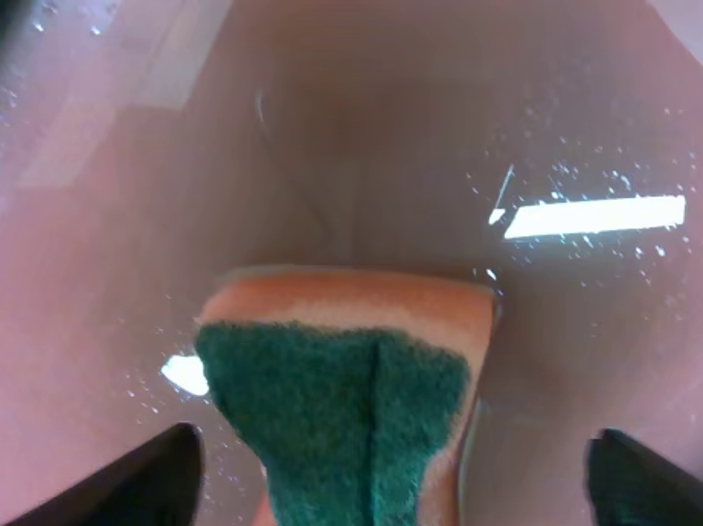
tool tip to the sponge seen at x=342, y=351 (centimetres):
2.9
